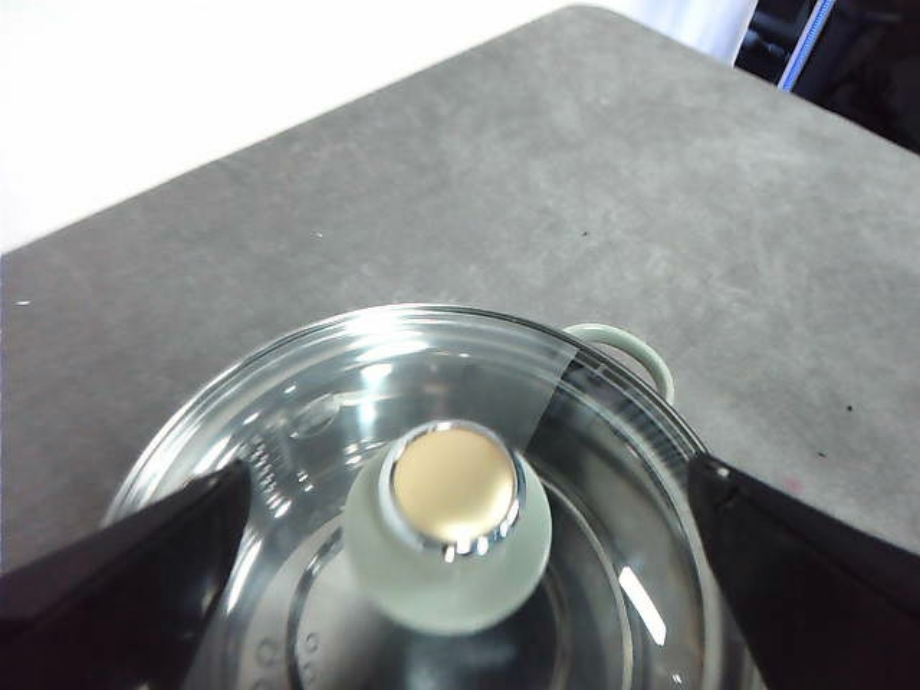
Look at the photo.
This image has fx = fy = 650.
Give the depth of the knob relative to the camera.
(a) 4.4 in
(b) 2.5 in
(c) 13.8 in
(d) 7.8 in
(d)
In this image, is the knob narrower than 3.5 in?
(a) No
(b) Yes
(b)
